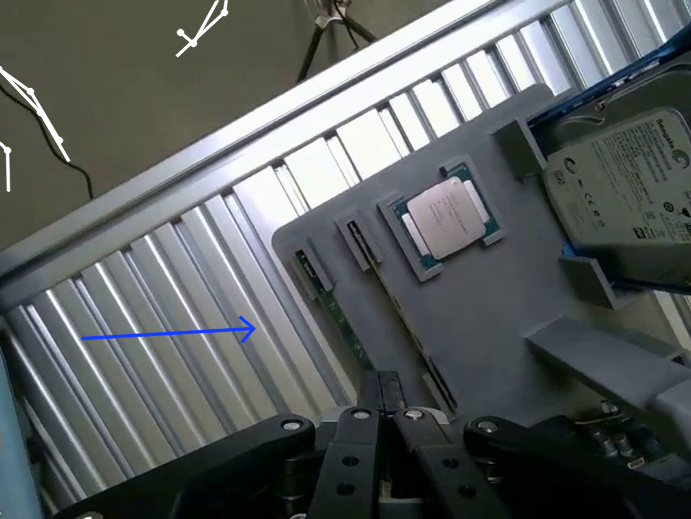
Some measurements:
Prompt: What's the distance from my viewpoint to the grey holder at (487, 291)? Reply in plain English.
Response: Its depth is about 28.4 cm.

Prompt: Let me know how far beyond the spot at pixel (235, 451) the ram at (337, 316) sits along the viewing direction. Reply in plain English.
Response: It's 17.8 cm farther away.

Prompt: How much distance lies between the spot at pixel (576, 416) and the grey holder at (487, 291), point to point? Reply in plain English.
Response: That's roughly 10.4 cm.

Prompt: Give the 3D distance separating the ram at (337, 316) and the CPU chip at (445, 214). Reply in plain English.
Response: About 9.3 cm apart.

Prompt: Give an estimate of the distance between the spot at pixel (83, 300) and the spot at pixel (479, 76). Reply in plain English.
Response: It comes to 31.1 cm.

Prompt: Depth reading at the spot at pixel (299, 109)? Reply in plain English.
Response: That's 28.3 cm.

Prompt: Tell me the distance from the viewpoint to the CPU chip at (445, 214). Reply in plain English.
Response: It's 26.5 cm away.

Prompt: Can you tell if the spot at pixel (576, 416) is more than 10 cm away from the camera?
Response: yes

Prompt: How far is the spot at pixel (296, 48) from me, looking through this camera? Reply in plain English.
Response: It's 109.1 cm away.

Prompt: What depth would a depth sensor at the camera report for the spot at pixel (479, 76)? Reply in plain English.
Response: Estimated at 28.0 cm.

